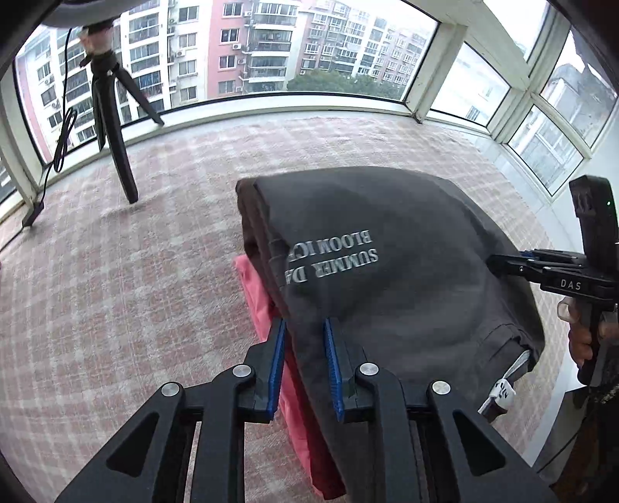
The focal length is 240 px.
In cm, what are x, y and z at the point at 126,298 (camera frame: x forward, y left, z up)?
(16.4, 15.7, -3.1)

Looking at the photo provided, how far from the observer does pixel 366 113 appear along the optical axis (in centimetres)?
44.6

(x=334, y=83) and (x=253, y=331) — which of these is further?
(x=334, y=83)

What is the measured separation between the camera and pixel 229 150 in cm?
28.7

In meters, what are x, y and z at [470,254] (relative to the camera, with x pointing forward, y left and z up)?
(0.184, -0.154, 0.008)

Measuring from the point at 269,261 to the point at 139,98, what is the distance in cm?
24.1

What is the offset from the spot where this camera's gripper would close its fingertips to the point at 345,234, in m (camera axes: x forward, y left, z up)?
(0.007, -0.023, 0.051)

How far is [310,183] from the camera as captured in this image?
15.4 centimetres

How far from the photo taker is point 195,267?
0.195 meters

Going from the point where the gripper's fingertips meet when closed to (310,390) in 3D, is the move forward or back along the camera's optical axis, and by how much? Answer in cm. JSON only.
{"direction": "back", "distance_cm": 2.7}

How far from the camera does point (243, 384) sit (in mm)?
68

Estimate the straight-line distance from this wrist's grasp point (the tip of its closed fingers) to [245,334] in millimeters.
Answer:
67

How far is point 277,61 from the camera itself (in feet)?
0.999

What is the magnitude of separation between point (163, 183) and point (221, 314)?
0.181 meters

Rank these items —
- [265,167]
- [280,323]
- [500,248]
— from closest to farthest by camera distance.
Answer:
[280,323] → [500,248] → [265,167]

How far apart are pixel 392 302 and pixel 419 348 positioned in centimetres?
3.4

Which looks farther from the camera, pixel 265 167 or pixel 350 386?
pixel 265 167

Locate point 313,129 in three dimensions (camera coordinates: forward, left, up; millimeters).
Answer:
(356, -14, 224)

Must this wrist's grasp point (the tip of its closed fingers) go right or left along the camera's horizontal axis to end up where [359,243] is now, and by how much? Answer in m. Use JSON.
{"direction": "right", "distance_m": 0.032}

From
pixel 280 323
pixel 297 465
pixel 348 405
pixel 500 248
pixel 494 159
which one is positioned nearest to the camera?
pixel 348 405

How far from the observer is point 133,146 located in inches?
10.45

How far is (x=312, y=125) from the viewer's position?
364 mm

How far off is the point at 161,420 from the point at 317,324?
84 mm

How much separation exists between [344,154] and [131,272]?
0.320 m

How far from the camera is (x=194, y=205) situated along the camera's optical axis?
0.229m

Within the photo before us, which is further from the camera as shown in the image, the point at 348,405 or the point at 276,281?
the point at 276,281

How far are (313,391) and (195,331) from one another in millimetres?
110
